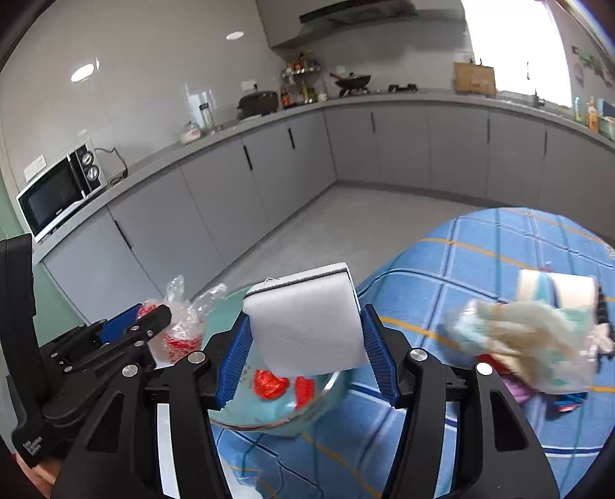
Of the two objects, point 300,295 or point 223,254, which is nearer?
point 300,295

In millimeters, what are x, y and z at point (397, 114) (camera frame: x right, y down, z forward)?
(641, -949, 1342)

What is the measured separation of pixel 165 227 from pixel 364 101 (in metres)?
1.506

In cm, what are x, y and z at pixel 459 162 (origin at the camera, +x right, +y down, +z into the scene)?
(106.0, -60.8, 127.8)

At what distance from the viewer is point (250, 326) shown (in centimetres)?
11.3

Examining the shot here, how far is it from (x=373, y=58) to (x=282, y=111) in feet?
3.781

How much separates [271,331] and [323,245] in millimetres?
1330

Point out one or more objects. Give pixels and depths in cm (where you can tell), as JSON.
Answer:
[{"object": "blue checked cloth", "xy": [480, 261], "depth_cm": 25.8}, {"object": "plate", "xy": [238, 403]}]

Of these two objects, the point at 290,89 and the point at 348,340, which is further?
the point at 290,89

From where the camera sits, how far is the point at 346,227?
1531mm

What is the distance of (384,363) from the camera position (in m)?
0.078

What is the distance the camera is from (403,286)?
0.264 meters

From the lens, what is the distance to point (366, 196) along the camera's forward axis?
5.926ft

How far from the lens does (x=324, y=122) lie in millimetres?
1704

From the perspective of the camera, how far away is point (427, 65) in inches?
51.53

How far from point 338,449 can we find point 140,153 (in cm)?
171.7

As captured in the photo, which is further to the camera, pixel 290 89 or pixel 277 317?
pixel 290 89

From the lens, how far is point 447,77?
127.7 centimetres
